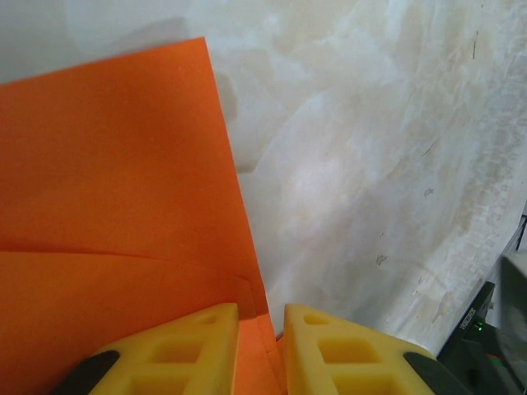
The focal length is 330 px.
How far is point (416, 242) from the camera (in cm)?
19.0
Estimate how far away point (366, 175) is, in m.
0.127
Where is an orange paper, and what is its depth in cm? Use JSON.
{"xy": [118, 166], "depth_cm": 5.9}
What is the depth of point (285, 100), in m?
0.085
